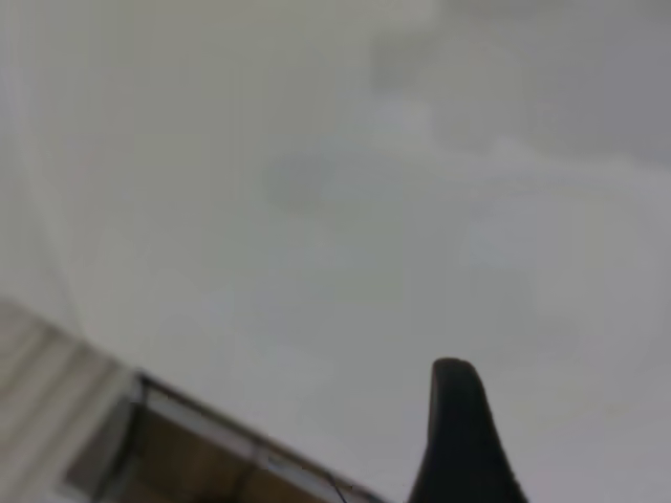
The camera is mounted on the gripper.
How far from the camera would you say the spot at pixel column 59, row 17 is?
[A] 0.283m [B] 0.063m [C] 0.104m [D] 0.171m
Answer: A
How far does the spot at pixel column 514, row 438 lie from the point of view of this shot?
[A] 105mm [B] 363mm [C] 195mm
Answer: B
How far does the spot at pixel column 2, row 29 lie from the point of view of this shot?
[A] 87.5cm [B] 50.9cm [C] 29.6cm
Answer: C
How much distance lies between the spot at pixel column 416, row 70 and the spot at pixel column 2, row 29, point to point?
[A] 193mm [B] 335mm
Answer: A
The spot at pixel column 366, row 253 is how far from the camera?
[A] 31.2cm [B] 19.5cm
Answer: A
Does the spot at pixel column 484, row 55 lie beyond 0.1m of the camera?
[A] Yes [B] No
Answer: A
